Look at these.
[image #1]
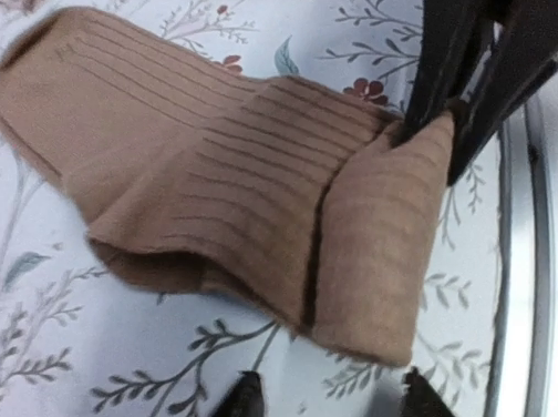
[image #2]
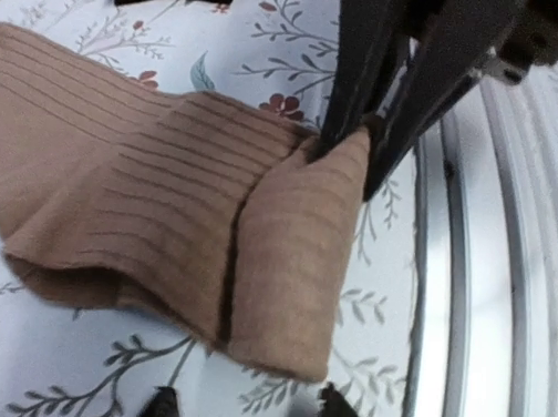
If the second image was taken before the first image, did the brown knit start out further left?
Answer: Yes.
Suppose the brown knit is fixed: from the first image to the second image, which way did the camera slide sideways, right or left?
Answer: Right.
